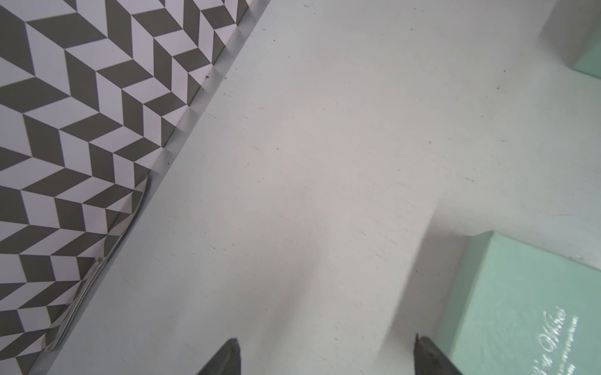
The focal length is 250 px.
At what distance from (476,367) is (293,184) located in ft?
0.53

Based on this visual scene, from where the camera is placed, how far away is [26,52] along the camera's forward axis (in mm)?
168

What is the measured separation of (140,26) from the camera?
21.5cm

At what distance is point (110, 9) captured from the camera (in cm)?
19.4

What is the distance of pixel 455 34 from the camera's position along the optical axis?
210 millimetres

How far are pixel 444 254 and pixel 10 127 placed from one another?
313mm

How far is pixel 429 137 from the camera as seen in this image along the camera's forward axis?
0.641 ft

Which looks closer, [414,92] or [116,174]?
[414,92]

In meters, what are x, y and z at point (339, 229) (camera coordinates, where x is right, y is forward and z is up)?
(0.032, 0.197, -0.032)

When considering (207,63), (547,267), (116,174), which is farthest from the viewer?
(207,63)

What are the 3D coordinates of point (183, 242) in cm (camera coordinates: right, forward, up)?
(-11.1, 23.9, -4.9)

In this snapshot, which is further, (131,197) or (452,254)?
(131,197)

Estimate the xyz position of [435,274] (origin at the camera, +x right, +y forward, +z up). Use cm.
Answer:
(9.5, 17.0, -5.8)

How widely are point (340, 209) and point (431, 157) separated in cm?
8.0

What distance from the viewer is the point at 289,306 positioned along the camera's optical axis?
19.3 centimetres

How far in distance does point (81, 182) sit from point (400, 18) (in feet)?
1.05

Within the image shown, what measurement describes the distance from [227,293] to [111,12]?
0.22m

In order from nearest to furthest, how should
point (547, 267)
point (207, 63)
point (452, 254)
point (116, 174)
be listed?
point (547, 267) < point (452, 254) < point (116, 174) < point (207, 63)

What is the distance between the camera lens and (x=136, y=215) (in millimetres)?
267

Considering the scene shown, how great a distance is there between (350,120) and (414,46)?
82 millimetres

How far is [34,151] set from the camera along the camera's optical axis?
194 mm

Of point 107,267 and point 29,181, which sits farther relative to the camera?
point 107,267

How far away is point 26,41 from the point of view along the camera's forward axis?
0.546 ft
